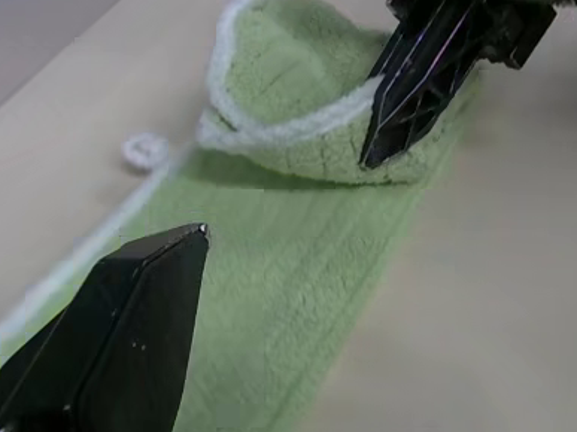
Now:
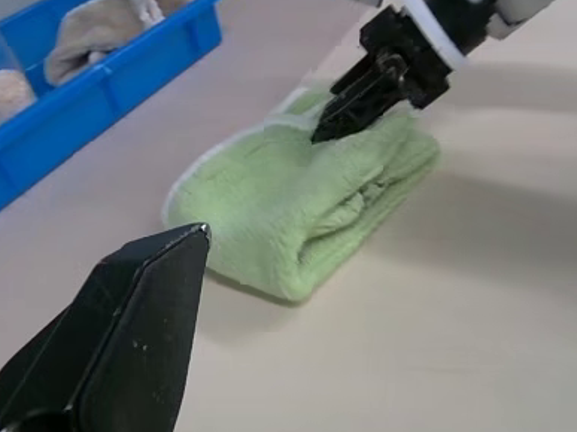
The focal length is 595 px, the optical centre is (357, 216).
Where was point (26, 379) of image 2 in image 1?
on the gripper
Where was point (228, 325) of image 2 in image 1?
[106, 153]
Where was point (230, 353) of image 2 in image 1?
[105, 180]
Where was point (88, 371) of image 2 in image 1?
on the gripper
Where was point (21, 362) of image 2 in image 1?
on the gripper
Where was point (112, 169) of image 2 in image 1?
out of view
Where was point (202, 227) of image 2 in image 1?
on the gripper
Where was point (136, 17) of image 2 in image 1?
out of view
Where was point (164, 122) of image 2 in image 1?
out of view
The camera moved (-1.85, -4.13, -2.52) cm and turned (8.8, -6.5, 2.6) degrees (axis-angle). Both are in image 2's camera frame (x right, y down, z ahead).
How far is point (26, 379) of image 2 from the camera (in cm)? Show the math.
Match in image 1: it moves with the camera, so can't triangulate
Depth by eye ≈ 6.1 cm
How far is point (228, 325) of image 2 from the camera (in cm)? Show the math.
Match in image 1: (106, 153)
Lens distortion: small
Without the rotation = (106, 153) rotated by (-8.8, 6.5, -2.6) degrees = (182, 255)
Parallax in y = 255 − 325 = -70 px
Pixels from centre = 255 − 216 = 39 px
Depth = (focal length × move down − pixels from centre × move ahead) ÷ parallax = (595 × (-4.13) − 39 × (-2.52)) ÷ (-70) = (-2457.35 − (-98.28)) ÷ (-70) = -2359.07 ÷ (-70) = 33.7 cm
